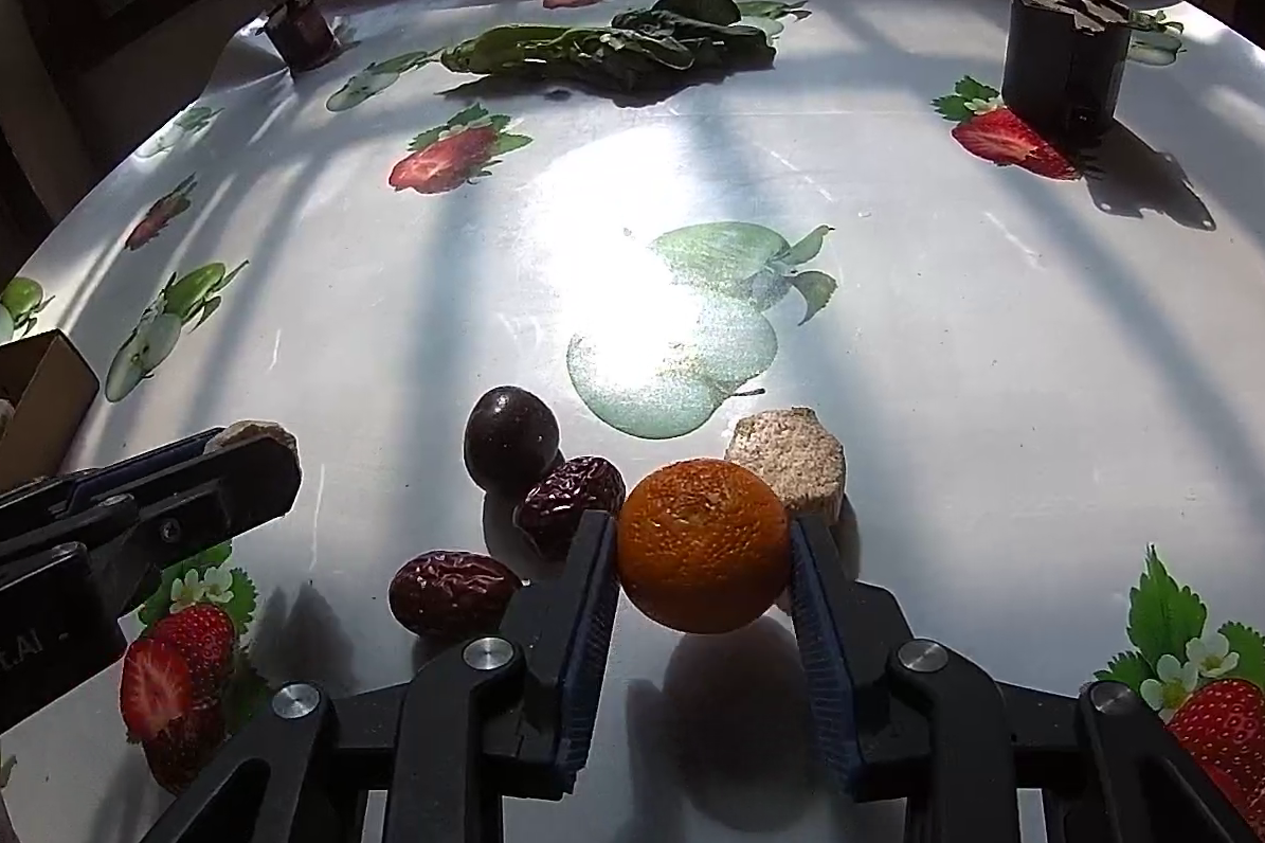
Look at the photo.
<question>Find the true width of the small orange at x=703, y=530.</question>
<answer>Best guess: 0.029 meters.</answer>
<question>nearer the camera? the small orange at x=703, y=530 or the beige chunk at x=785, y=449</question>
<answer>It's the small orange.</answer>
